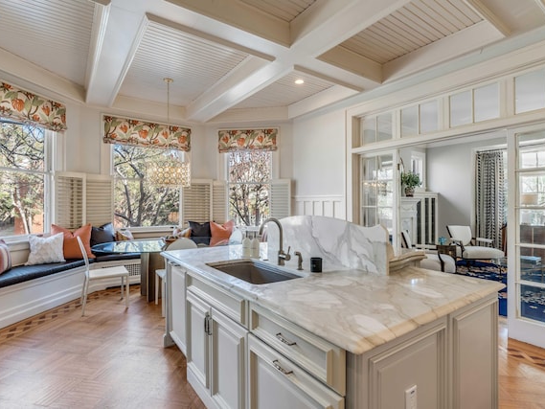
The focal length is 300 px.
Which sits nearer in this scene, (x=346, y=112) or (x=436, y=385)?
(x=436, y=385)

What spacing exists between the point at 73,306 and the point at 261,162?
3624 millimetres

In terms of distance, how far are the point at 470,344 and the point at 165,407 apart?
1.77m

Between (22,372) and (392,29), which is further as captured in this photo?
(392,29)

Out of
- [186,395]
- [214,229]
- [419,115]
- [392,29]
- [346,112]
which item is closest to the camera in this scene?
[186,395]

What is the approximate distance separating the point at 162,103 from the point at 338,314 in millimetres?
4856

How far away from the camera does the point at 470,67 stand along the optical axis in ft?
10.1

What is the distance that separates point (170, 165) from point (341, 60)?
7.63 ft

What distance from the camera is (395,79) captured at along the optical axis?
11.6 feet

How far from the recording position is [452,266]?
4.28 metres

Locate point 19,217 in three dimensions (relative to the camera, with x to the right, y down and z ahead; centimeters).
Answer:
(-325, 17, 379)

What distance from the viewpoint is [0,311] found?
118 inches

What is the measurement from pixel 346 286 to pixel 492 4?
2.47 metres

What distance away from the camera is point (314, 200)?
492cm

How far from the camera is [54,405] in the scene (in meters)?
1.88

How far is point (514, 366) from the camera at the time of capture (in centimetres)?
237

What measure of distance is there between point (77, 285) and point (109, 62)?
2.82 meters

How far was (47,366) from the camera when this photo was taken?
232 centimetres

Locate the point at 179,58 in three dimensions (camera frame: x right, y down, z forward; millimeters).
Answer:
(-1076, -1683, 3459)

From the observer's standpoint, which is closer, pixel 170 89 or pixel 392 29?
pixel 392 29

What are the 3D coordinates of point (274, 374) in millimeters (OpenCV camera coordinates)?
(7, 701, 1247)

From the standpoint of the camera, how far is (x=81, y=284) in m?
4.00

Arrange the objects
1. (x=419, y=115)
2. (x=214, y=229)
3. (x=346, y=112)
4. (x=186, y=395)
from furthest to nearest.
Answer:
(x=214, y=229) → (x=346, y=112) → (x=419, y=115) → (x=186, y=395)
